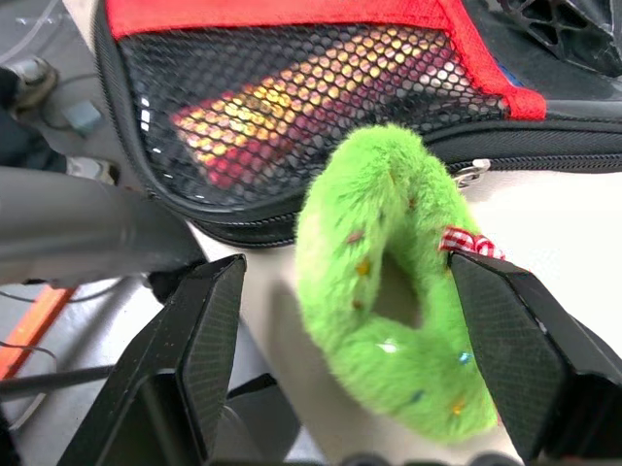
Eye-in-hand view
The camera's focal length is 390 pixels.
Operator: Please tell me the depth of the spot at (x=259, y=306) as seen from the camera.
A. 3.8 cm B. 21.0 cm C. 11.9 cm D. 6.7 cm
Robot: C
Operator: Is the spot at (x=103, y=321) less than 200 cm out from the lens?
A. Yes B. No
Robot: A
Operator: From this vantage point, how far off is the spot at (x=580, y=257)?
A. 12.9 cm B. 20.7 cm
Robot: A
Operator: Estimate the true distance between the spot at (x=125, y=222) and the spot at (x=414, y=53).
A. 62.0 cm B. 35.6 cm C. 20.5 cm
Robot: B
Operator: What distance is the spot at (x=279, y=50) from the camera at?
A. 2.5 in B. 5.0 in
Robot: B
